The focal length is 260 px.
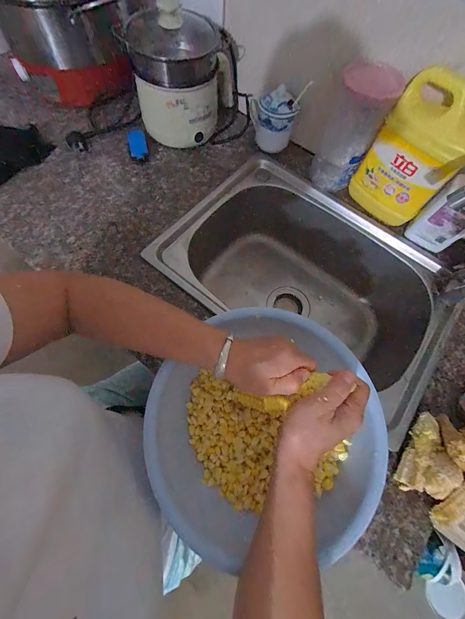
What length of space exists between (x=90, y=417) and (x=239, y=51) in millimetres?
737

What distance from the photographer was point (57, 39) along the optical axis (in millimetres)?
547

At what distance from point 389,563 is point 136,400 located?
386 millimetres

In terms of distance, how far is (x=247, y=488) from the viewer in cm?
32.8

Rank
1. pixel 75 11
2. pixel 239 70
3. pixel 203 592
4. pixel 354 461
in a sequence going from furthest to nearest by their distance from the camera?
pixel 203 592
pixel 239 70
pixel 75 11
pixel 354 461

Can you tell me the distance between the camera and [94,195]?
0.523m

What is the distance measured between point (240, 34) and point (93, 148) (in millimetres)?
389

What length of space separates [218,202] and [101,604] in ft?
1.855

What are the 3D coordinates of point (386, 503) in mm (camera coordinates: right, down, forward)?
(215, 271, 358)

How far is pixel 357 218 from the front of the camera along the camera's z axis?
0.573 meters

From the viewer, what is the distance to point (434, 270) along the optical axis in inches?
20.25

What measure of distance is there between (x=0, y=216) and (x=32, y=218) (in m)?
0.061

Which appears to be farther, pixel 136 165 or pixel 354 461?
pixel 136 165

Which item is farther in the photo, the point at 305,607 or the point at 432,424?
the point at 432,424

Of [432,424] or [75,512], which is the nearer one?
[75,512]

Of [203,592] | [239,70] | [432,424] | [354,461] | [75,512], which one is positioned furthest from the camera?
[203,592]

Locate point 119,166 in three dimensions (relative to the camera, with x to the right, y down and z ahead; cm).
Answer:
(-24.5, -31.1, 55.7)

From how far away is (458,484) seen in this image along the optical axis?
32.1 centimetres

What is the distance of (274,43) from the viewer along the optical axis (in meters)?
0.515

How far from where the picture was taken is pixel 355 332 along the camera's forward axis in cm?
62.9

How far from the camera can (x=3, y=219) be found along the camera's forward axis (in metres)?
0.491

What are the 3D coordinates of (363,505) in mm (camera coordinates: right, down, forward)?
(144, 216, 283)
